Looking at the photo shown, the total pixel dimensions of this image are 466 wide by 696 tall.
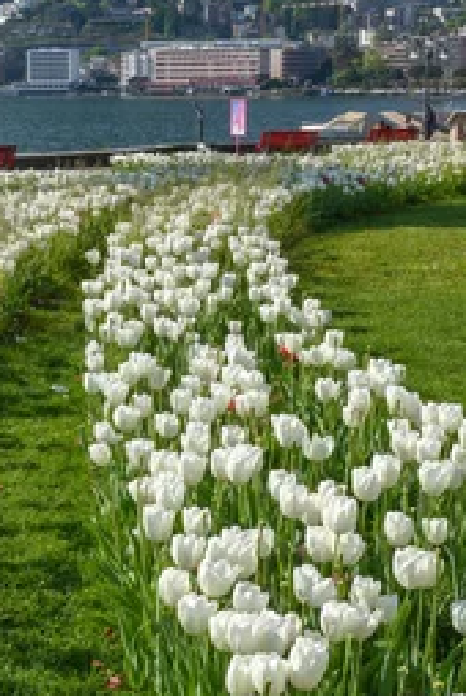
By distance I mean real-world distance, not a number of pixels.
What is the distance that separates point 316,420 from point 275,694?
3.38m

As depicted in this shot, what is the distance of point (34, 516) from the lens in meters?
6.19

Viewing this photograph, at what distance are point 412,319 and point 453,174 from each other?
10041 millimetres

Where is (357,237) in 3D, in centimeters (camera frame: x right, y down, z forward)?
(130, -116, 1521)

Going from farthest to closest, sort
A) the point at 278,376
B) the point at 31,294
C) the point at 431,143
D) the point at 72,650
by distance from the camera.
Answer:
the point at 431,143, the point at 31,294, the point at 278,376, the point at 72,650

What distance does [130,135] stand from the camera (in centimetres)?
6539

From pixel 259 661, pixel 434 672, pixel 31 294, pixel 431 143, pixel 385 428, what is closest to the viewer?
pixel 259 661

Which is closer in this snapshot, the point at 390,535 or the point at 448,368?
the point at 390,535

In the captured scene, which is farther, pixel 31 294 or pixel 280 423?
pixel 31 294

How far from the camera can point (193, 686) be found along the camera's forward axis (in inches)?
149

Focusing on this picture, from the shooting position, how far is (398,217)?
1709 cm

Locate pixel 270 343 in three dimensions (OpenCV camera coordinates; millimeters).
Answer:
(210, -22, 8260)

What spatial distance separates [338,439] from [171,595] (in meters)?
2.40

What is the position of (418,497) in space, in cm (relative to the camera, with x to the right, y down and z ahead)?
(66, 54, 518)

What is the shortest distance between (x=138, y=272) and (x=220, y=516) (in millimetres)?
3484

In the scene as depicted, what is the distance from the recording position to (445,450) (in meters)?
5.98

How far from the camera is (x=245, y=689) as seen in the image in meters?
2.98

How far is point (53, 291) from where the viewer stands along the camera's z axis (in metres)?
11.6

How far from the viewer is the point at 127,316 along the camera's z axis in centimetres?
844

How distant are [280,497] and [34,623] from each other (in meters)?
1.37

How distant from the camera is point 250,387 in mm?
5631

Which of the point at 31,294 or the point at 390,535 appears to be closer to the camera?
the point at 390,535

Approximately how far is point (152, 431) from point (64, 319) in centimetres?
461
